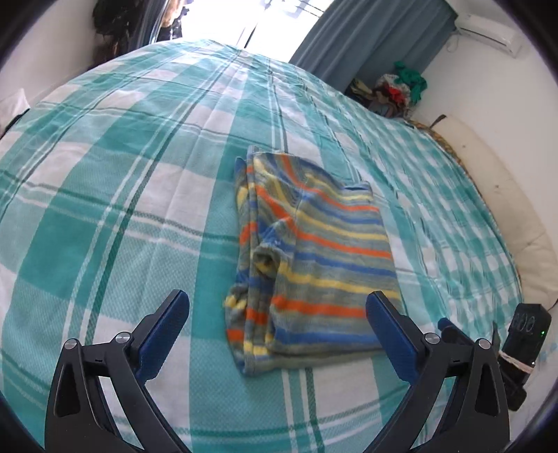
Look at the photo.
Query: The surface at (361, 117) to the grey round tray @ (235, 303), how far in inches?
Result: grey round tray not visible
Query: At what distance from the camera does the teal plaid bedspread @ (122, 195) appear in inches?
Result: 6.6 inches
